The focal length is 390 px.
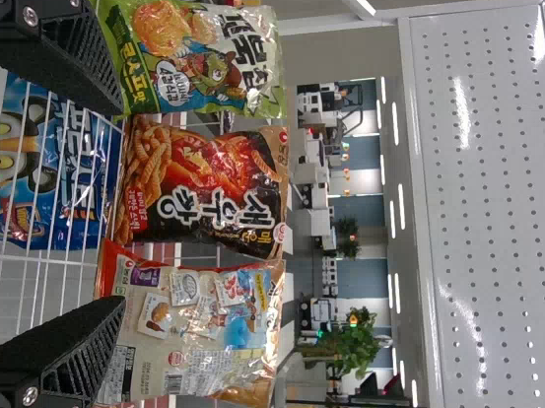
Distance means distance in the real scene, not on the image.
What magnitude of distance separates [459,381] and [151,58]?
1.610ft

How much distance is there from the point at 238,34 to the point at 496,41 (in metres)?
0.328

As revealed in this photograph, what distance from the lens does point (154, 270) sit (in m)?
0.398

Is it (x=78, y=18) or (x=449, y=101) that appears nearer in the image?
(x=78, y=18)

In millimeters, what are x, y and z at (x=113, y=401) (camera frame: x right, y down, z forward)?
(-154, 193, 376)

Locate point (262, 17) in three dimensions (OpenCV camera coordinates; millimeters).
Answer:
(-13, -252, 521)

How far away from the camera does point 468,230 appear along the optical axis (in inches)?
17.52

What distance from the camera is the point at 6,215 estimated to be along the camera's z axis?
439 mm

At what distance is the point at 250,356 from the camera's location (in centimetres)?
40.4

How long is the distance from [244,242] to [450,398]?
0.280 m

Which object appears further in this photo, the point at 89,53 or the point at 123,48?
the point at 123,48

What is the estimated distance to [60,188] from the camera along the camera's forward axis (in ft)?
1.505

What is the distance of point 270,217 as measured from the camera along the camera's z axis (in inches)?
18.55

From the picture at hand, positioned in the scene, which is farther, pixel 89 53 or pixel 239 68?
pixel 239 68

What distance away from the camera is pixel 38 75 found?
128 mm

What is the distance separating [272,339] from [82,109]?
35.0 cm

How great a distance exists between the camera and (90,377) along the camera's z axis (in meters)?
0.126

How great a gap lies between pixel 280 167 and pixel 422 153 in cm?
17.5

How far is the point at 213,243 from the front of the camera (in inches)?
18.08

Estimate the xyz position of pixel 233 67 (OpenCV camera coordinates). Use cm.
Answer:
(-4.8, -16.8, 47.7)

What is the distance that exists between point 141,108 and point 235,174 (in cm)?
13.3
